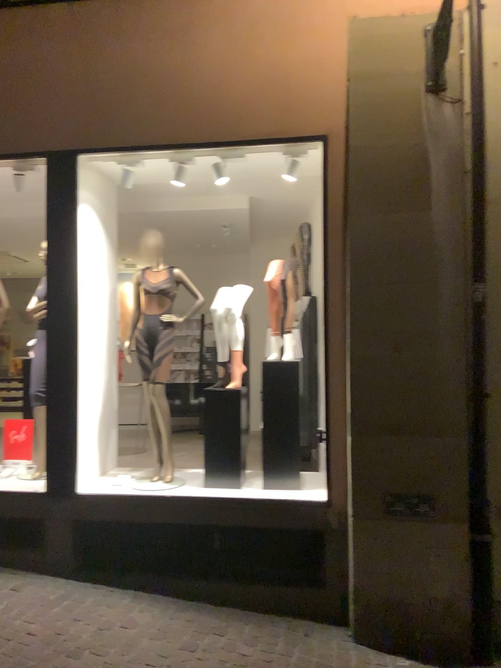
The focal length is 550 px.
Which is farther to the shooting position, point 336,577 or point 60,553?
point 60,553

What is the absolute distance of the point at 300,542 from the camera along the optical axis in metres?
3.79

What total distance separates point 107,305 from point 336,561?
2574mm

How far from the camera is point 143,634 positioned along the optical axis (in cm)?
315

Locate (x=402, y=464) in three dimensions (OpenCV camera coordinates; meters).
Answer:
(0.93, 0.84, 3.38)

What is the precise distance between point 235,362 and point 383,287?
1.22 meters

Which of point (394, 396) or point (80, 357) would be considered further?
point (80, 357)

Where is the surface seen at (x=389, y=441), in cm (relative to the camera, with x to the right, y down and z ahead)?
(86, 70, 340)

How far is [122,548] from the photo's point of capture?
379cm

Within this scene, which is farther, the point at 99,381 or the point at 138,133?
the point at 99,381

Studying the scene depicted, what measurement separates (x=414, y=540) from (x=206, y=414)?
159 cm

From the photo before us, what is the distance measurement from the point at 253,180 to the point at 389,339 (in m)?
1.88

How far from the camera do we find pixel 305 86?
12.0ft

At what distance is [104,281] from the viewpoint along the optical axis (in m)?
4.44

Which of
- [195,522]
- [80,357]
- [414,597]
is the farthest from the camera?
[80,357]

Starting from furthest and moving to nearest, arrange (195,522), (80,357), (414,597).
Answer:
(80,357) > (195,522) > (414,597)

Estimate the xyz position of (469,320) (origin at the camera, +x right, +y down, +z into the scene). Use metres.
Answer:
(1.36, -0.04, 3.41)

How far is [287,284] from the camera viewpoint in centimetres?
409

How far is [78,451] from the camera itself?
3.93 metres

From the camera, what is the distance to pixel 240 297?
4.13 metres

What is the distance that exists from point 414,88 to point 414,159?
0.46 m

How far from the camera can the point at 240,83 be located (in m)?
3.73

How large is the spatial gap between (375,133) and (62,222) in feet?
7.26
